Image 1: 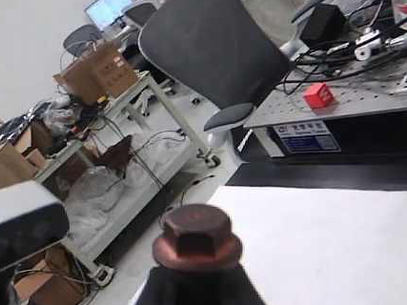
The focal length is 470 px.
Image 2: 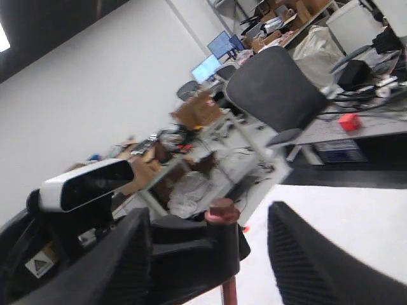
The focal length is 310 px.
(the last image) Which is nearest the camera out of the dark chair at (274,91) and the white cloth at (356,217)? The white cloth
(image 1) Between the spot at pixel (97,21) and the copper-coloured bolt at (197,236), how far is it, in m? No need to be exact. Approximately 3.3 m
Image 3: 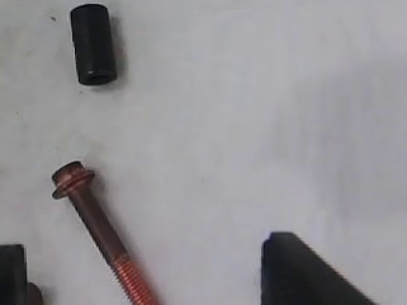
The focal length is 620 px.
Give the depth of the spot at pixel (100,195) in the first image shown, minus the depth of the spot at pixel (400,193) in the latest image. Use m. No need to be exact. 2.0 m
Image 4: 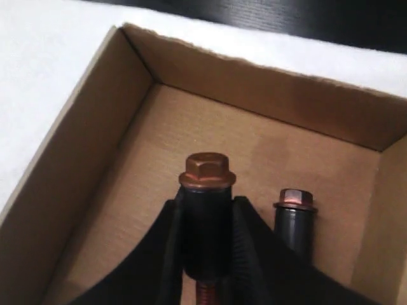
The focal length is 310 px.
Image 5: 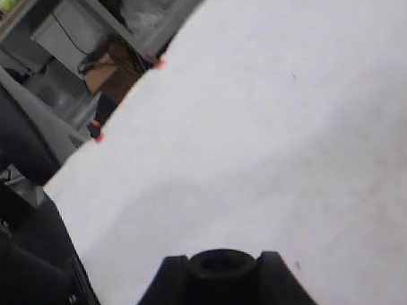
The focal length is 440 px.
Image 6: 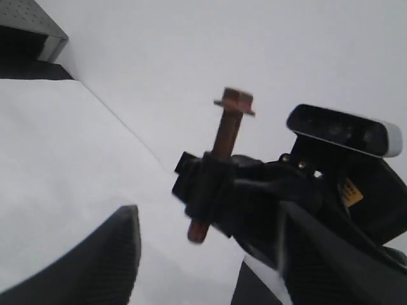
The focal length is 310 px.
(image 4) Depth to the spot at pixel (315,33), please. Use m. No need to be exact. Approximately 0.2 m
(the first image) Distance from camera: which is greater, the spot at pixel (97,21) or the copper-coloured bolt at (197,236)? The spot at pixel (97,21)
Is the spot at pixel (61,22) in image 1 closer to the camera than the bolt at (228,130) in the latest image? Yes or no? No
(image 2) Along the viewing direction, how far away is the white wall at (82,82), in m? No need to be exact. Approximately 3.0 m
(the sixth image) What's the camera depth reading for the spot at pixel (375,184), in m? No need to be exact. Approximately 0.2 m
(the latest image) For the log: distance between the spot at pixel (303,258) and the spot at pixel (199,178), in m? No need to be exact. Approximately 0.1 m
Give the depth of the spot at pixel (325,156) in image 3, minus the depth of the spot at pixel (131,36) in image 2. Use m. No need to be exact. -2.9 m
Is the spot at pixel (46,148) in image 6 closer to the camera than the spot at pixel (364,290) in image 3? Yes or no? No
